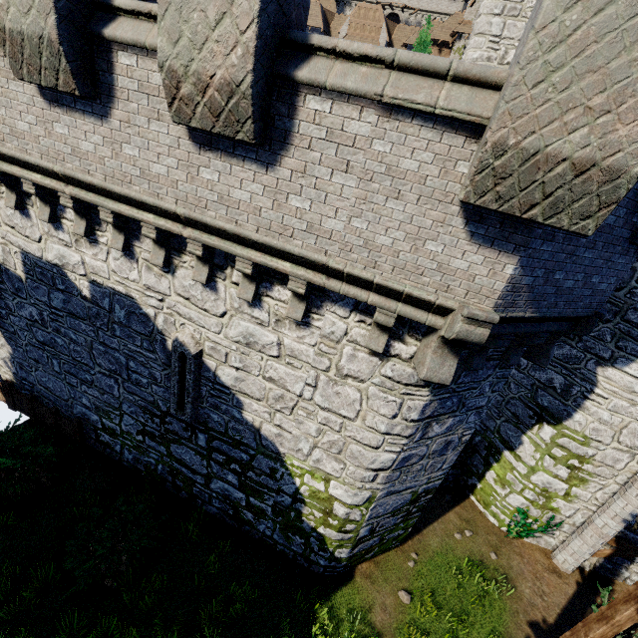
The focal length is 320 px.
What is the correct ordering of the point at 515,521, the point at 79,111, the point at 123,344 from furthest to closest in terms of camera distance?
1. the point at 515,521
2. the point at 123,344
3. the point at 79,111

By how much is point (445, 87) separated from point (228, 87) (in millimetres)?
2509

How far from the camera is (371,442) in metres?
6.35

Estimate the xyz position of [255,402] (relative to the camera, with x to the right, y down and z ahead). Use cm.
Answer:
(-139, 183, 703)

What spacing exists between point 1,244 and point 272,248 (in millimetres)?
7882

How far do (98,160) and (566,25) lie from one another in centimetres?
647

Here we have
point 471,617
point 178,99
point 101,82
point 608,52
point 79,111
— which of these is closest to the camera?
point 608,52

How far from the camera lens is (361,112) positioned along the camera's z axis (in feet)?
12.7

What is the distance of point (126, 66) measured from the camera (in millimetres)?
4664

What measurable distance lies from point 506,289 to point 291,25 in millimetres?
4343

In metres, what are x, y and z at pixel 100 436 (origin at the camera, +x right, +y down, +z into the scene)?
(-6.75, 3.61, 9.84)

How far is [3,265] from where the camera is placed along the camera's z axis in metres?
8.28

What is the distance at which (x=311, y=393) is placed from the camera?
252 inches

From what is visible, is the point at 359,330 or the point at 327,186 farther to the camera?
the point at 359,330

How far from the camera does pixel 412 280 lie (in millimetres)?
4465

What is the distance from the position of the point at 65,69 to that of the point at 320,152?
394cm

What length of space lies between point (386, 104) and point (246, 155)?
2.00m

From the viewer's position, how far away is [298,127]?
4184mm

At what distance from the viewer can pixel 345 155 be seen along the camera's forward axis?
4117 millimetres

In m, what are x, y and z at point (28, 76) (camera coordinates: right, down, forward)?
(-4.49, -3.75, 4.93)

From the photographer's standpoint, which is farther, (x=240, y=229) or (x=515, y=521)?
(x=515, y=521)

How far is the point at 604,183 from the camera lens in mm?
2953

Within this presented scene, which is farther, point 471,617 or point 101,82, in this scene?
point 471,617
